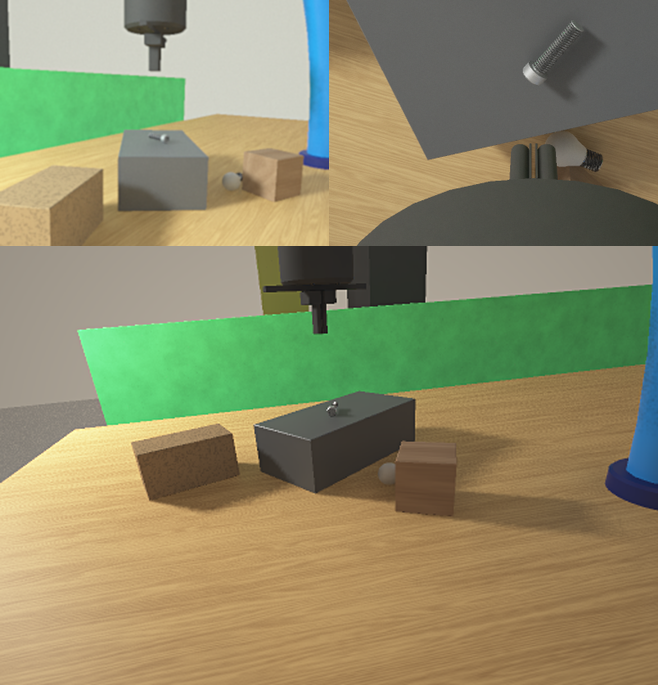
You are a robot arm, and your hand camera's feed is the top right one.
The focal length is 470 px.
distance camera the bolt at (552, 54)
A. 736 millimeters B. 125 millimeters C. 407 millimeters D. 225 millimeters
D.
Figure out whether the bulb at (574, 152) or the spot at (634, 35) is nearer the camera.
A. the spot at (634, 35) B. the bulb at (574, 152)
A.
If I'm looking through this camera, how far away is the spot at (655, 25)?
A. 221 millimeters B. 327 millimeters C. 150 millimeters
A.
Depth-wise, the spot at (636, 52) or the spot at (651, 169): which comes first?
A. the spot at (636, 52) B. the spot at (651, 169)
A.
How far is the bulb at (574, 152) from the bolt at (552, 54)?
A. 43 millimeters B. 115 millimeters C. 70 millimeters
B.
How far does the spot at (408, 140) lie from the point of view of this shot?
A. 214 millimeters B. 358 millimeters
B.
